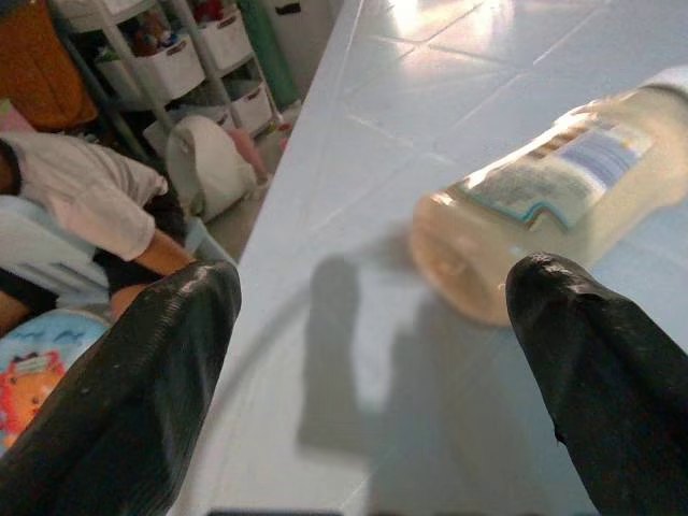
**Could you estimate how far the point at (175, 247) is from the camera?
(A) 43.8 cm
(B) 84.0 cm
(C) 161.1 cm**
(B)

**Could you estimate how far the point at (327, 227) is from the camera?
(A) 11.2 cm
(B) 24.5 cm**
(B)

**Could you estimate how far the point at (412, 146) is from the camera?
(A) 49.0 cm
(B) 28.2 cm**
(B)

